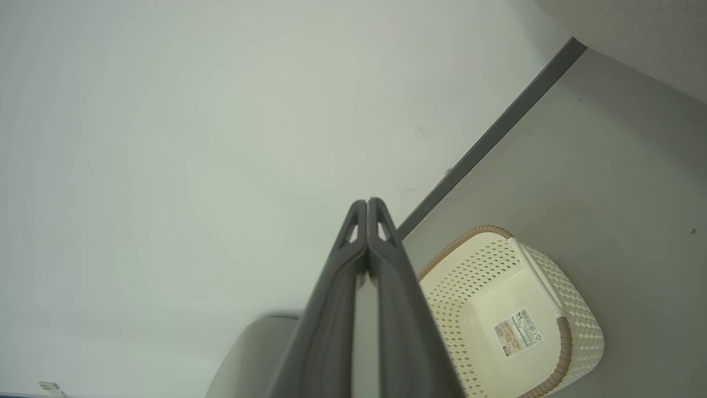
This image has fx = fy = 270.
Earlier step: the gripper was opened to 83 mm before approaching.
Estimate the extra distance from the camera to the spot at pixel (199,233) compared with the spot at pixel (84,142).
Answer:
Estimated 24.3 centimetres.
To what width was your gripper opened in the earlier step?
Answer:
It was opened to 83 mm.
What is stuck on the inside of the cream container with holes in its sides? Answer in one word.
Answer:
Label
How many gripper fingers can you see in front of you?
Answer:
Two fingers
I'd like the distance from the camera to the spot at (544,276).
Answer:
The camera is 32.8 centimetres from the spot at (544,276).
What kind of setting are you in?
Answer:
You are indoors, by a plain white wall with a dark strip along its base and a grey floor.
